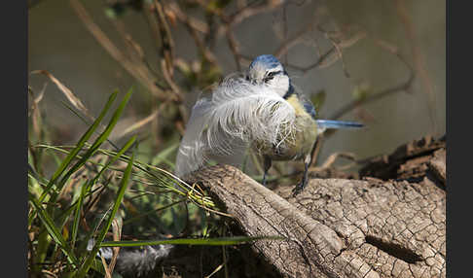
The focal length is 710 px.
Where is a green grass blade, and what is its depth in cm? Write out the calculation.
Location: (190, 240)
Edge pixels: (100, 244), (283, 238)
Size in pixels = √((283 - 100)² + (244 - 238)²) = 183 px
True size ≈ 13.5 cm
Depth = focal length · true size / size in pixels = 710 · 13.5 / 183 = 52.4 cm
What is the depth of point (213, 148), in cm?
65.1
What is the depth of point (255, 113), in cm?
63.0
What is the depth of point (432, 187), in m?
0.670
